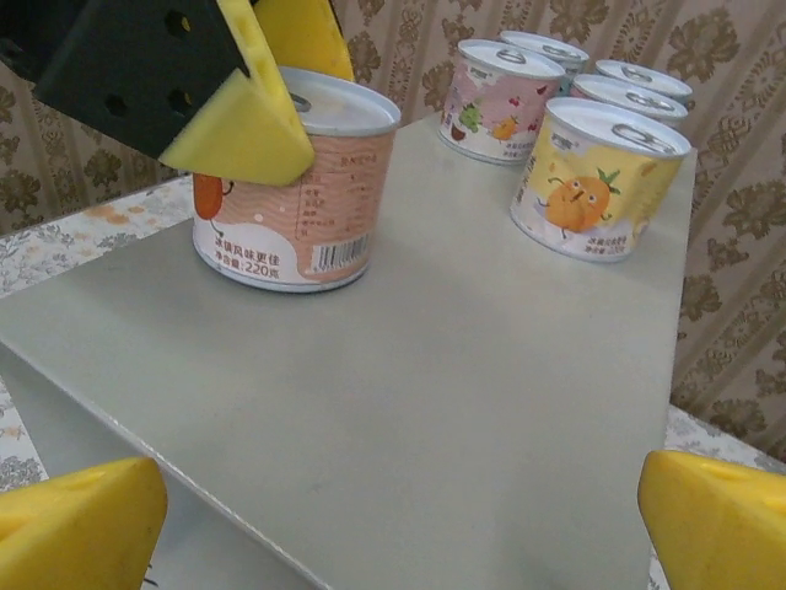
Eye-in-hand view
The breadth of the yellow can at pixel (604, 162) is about 0.071 m.
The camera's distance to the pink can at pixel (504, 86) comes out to 0.305 m.
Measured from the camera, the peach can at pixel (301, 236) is 0.166 m away.
